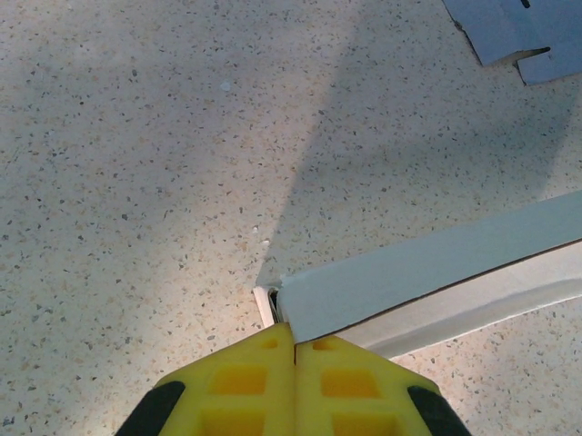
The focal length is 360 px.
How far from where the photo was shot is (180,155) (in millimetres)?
239

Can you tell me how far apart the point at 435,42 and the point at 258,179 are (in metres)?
0.202

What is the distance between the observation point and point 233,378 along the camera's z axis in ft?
0.233

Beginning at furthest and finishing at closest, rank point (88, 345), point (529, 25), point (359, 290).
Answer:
point (529, 25) > point (88, 345) > point (359, 290)

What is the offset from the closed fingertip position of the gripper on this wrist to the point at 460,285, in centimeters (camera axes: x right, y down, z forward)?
(5.0, -1.3, 1.4)

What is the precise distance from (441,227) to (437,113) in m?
0.096

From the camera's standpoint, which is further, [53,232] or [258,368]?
[53,232]

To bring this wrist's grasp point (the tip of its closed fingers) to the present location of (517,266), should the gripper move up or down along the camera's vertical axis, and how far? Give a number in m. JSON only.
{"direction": "up", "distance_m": 0.019}

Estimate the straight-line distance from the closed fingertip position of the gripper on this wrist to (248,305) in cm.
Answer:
13.3

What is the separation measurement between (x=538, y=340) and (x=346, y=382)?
0.814 ft

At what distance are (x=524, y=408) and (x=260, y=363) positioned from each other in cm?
25.0

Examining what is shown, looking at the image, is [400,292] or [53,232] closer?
[400,292]

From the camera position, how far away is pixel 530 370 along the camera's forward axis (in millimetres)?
242

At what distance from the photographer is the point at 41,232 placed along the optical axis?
0.212m

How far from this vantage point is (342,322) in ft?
0.308

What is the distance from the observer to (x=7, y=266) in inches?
8.04

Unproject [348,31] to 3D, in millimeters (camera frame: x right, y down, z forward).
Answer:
(48, -154, 290)

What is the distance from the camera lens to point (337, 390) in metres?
0.071

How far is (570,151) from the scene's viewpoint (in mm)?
297

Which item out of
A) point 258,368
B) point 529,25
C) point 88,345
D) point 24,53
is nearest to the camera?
point 258,368

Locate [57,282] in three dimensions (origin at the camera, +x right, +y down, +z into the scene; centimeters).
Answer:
(-13.7, 3.9, 20.6)

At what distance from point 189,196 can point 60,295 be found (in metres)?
0.095

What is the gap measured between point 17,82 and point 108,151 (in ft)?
0.254

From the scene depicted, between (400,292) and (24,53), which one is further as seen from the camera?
(24,53)

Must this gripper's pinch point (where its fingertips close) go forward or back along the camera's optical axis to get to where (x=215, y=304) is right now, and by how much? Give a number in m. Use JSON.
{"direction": "forward", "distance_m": 0.125}

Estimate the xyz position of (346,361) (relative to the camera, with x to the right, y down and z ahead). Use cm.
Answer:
(1.1, 2.9, 7.2)

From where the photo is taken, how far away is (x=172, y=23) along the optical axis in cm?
26.4
